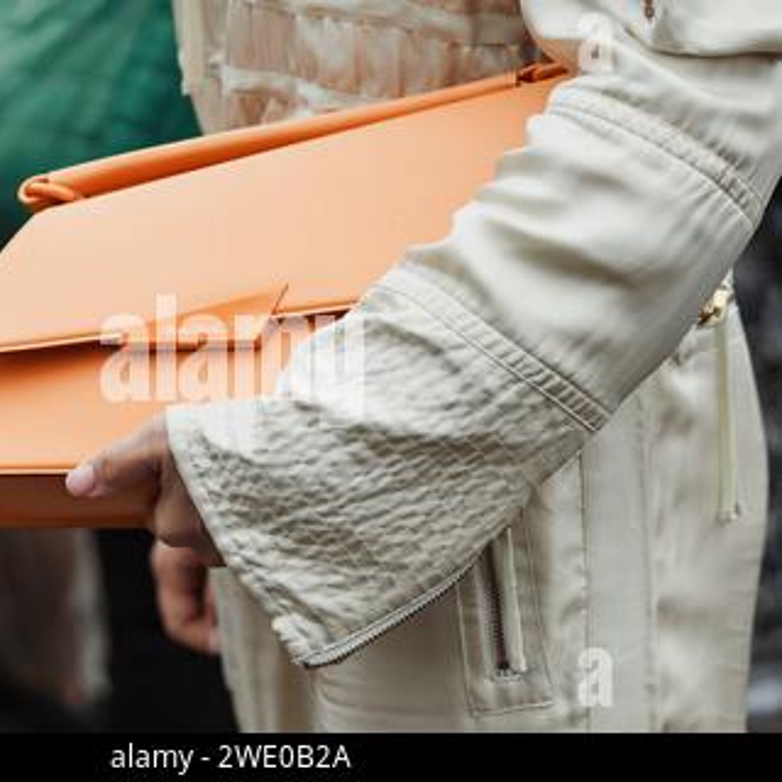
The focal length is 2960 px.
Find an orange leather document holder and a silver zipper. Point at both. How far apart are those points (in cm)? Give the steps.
Orange leather document holder: pixel (182, 287), depth ~ 130.7 cm
Silver zipper: pixel (382, 624), depth ~ 125.4 cm
Gap across the image ~ 16.8 cm
Depth gap = 130.7 - 125.4 = 5.3 cm
Straight-line distance = sqrt(gap across the image**2 + depth gap**2) = sqrt(16.8**2 + 5.3**2) = 17.6 cm
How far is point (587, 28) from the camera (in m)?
1.25
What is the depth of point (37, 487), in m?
1.32
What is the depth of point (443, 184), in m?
1.30
